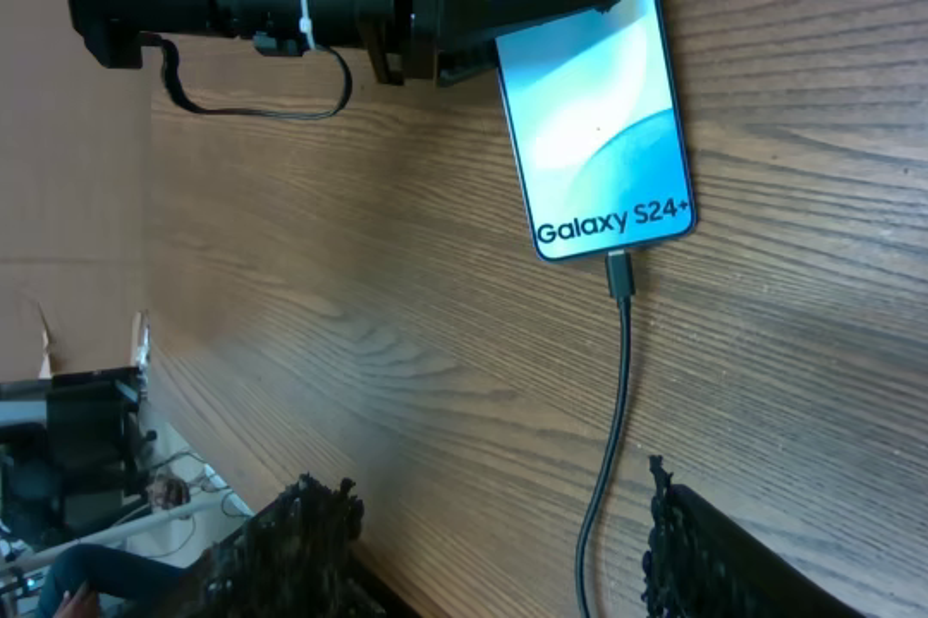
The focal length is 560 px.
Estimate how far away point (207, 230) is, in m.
0.619
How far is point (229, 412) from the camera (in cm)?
61.7
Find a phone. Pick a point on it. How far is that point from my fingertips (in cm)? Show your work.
Where the fingertips would meet: at (502, 511), depth ≈ 9.5 cm
Phone: at (586, 74), depth ≈ 26.1 cm
Forward = object depth - fingertip depth = 26.1 - 9.5 = 16.6 cm
Right of the fingertips ≈ 3.9 cm
Down from the fingertips ≈ -14.4 cm
Total distance = √(forward² + right² + down²) = √(16.6² + 3.9² + (-14.4)²) = 22.3 cm
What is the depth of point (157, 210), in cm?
71.3
